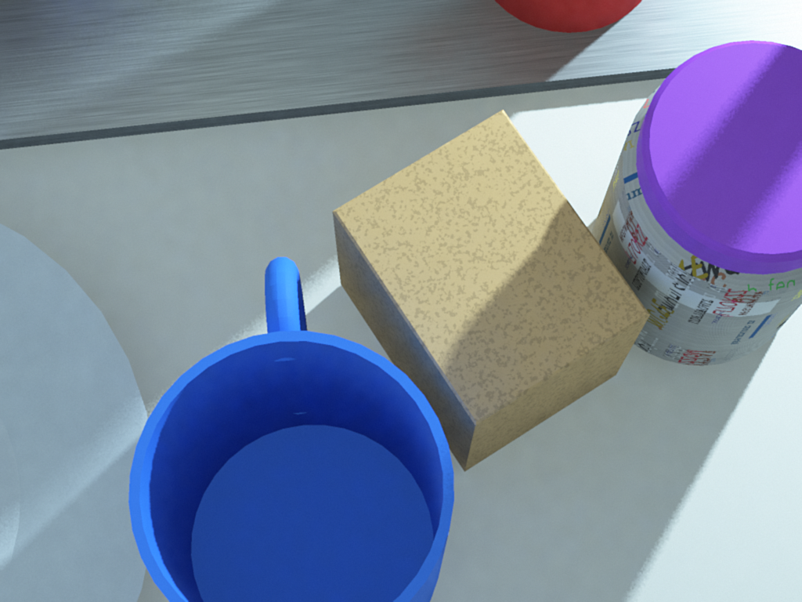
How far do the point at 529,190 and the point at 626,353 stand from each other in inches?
2.79

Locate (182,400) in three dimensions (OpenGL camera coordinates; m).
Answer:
(-0.062, -0.028, -0.434)

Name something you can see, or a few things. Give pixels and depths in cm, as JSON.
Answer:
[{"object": "jar", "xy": [712, 204], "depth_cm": 44.4}]

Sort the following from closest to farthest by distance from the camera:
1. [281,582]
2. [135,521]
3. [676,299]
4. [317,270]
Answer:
[135,521] < [676,299] < [281,582] < [317,270]

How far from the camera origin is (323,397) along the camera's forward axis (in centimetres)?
49.5

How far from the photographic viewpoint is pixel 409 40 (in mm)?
575

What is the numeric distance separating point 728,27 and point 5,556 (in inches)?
12.83

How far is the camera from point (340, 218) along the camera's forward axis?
482mm

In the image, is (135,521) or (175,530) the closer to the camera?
(135,521)

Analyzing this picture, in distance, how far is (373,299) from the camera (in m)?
0.507

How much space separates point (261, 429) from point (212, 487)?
0.027 metres

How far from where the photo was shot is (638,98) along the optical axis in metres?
0.578

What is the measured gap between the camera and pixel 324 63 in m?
0.572

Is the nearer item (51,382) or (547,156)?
(51,382)

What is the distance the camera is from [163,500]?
461 millimetres

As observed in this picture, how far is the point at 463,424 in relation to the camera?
0.482 meters

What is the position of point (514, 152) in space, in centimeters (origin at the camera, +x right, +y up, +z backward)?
(3.6, 4.7, -48.8)

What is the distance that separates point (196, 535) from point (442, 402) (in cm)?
10.1
